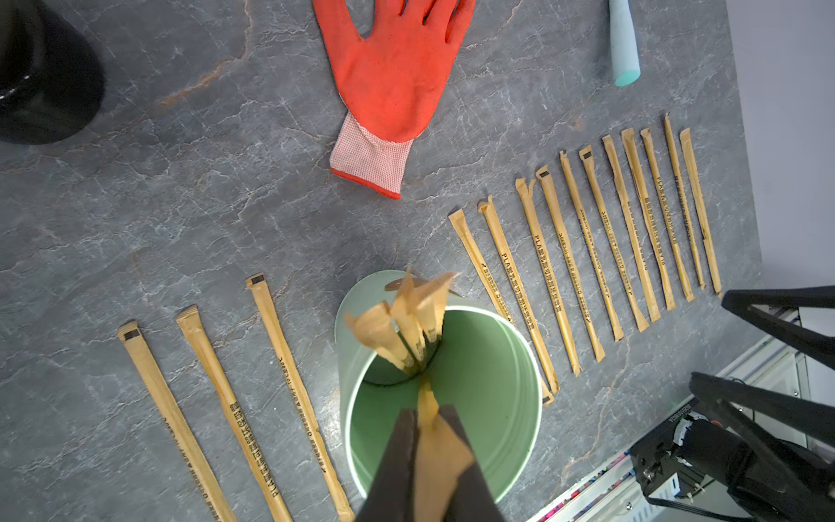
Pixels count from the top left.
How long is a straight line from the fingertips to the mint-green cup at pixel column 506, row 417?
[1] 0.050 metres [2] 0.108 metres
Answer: [2]
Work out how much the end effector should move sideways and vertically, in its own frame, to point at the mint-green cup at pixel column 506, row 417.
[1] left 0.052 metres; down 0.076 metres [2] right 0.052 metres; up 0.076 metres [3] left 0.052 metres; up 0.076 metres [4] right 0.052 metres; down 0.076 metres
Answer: [4]
